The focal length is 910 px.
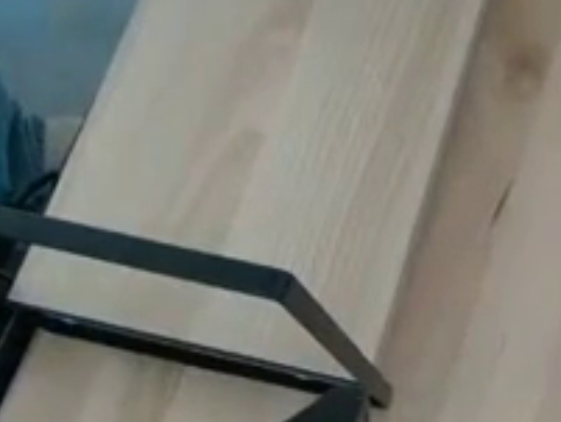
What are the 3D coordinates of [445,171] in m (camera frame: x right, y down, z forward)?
(0.093, -0.022, 0.505)

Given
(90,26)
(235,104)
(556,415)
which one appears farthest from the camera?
(90,26)

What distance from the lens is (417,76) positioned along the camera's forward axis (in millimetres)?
482

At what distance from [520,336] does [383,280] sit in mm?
80

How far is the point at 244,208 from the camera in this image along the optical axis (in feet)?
1.583

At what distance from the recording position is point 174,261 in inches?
12.88

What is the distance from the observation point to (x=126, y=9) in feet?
5.827

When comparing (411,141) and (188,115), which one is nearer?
(411,141)

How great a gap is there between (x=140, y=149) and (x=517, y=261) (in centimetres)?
21.1

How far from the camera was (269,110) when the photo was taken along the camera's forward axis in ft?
1.647

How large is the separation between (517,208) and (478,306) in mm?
60

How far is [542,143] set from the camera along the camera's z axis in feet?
1.617

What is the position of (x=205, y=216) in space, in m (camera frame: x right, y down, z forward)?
(-0.036, 0.003, 0.487)

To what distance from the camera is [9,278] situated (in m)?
0.512

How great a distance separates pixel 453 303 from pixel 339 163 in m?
0.095

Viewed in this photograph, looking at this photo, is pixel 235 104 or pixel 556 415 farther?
pixel 235 104

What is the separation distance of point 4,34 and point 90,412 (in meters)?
1.454

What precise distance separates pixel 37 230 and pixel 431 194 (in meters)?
0.197

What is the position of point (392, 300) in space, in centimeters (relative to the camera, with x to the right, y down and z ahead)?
(5.5, 4.3, 43.6)

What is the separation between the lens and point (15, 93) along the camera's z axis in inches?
70.02

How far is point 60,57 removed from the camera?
1782 mm

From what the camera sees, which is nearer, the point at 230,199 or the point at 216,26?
the point at 230,199

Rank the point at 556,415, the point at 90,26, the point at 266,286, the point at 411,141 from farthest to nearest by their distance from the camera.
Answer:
the point at 90,26, the point at 411,141, the point at 556,415, the point at 266,286
